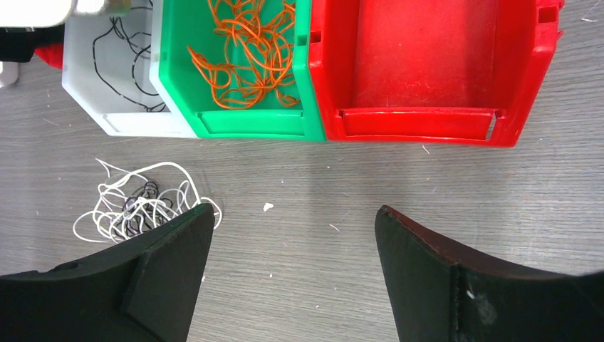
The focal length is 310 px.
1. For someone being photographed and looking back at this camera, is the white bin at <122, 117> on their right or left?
right
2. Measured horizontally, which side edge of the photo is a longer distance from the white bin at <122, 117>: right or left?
right
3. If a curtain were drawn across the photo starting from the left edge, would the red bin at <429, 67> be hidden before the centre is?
no
